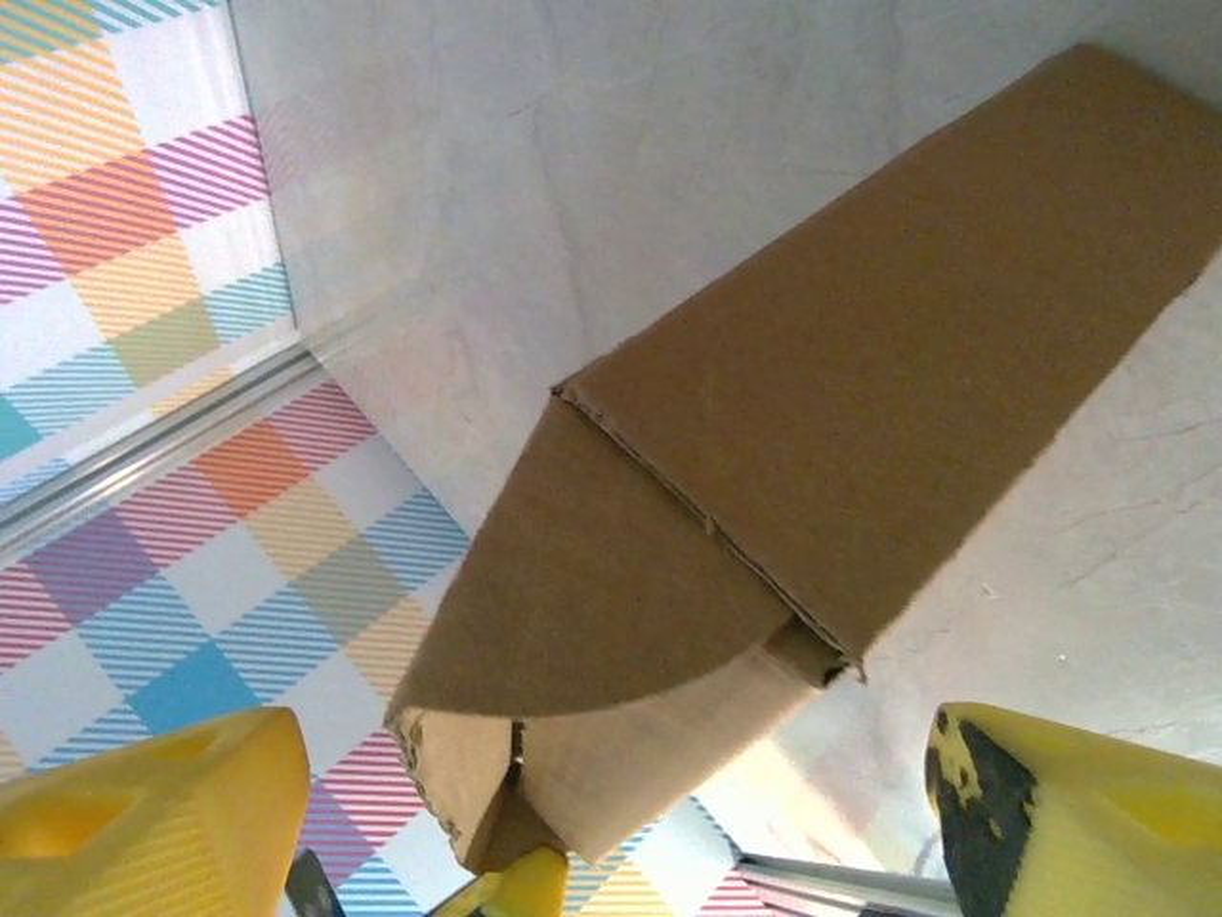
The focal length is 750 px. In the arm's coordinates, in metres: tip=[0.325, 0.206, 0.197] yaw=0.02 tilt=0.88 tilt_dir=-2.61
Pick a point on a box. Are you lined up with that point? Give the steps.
Box: at (739, 491)
Going straight down, the gripper lands at: (662, 698)
Offset right in the image ≈ -0.009 m, ignoring height (the point only appears right of the landing spot because of the viewpoint)
Offset up in the image ≈ 0.015 m
Image right, in the arm's axes = (cos(yaw), sin(yaw)) = (cos(0.02), sin(0.02)) = (1.000, 0.020)
Image up, in the arm's axes = (-sin(yaw), cos(yaw)) = (-0.020, 1.000)
Move = offset right · image right + offset up · image up = -0.009 · (1.000, 0.020) + 0.015 · (-0.020, 1.000) = (-0.009, 0.015) m
Target = tip + move = (0.325, 0.206) + (-0.009, 0.015) = (0.316, 0.221) m
Length of the move = √((-0.009)² + 0.015²) = 0.017 m
Lined up (within 0.02 m)? 0.017 < 0.02, so yes
